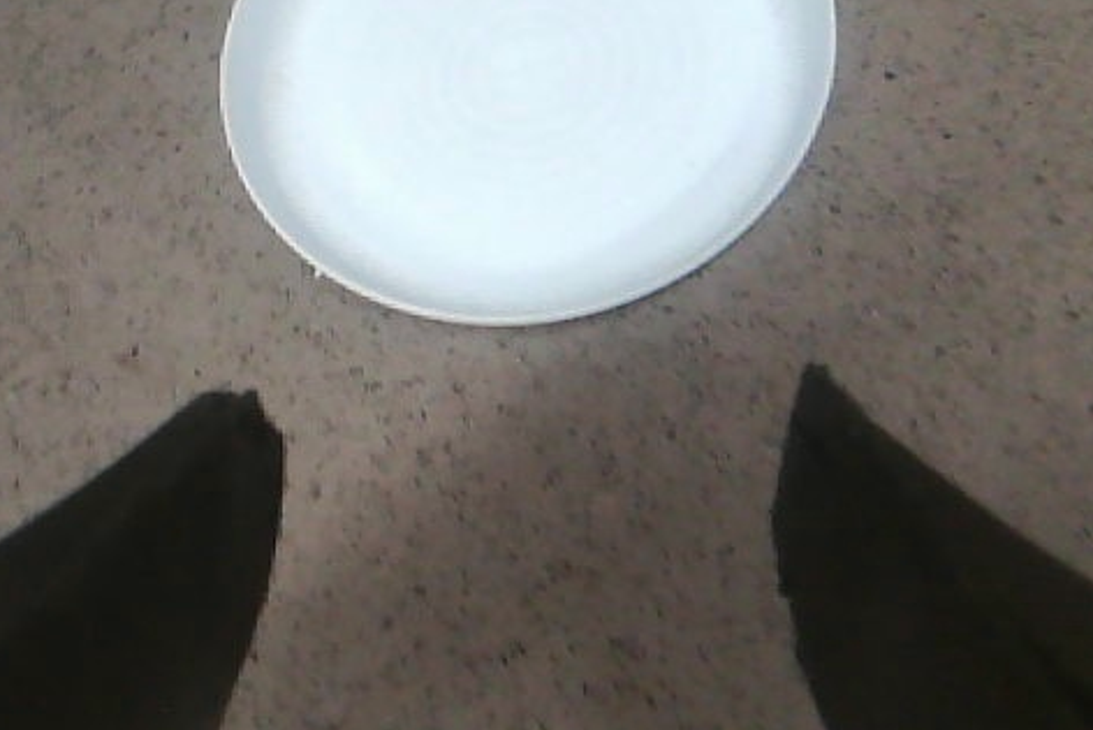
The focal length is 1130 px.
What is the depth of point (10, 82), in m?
0.382
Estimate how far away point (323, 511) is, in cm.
30.8
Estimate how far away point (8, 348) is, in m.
0.341
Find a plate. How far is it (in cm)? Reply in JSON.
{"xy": [524, 66], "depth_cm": 35.2}
